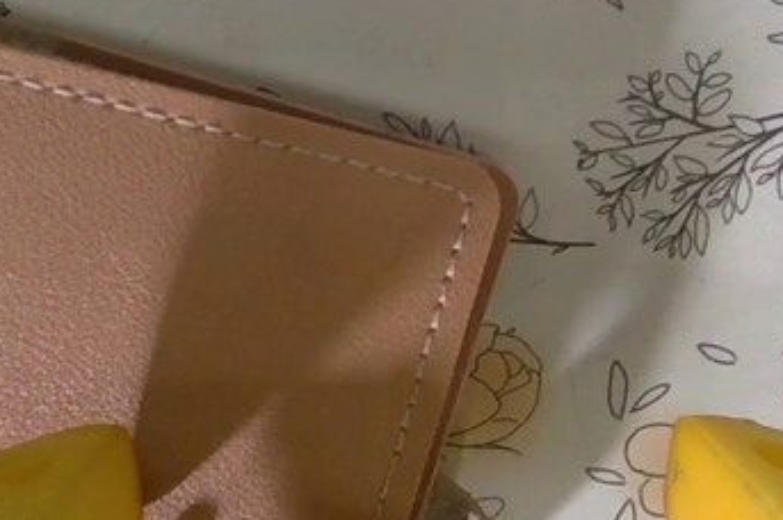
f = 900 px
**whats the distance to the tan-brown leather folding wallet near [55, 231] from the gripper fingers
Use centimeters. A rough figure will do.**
4

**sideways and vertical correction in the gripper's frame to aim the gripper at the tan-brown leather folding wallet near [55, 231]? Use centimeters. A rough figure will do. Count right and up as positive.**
(-4, 2)

